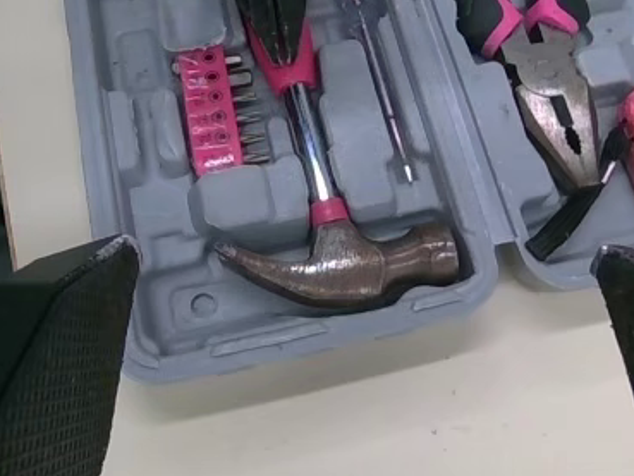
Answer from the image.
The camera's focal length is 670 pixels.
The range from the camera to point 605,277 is 4.0 inches.
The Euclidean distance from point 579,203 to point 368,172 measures 2.7 inches.
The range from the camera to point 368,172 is 8.3 inches.
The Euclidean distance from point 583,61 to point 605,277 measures 6.0 inches.
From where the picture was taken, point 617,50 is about 9.1 inches away.
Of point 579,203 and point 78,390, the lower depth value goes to point 78,390.
